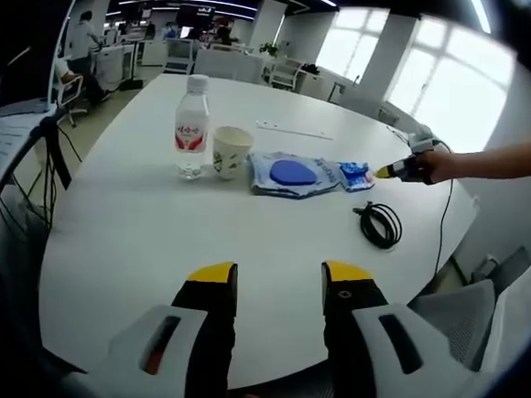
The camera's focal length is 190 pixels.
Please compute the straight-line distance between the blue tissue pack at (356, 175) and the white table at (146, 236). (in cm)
Around 48 cm.
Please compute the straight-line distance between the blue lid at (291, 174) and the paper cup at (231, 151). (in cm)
Around 15 cm.
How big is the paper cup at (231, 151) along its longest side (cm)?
Around 10 cm long.
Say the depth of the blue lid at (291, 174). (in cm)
Estimated at 41 cm.
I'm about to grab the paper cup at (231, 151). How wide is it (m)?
0.06 m, roughly.
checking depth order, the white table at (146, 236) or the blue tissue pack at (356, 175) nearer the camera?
The white table is nearer the lens.
